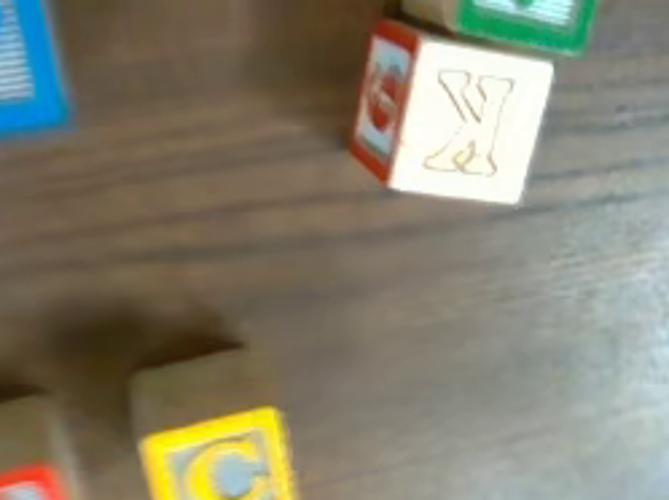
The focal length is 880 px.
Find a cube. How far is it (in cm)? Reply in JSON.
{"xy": [452, 95], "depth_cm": 17.3}
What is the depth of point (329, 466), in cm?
24.1
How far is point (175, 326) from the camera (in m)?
0.209
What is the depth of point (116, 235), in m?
0.195
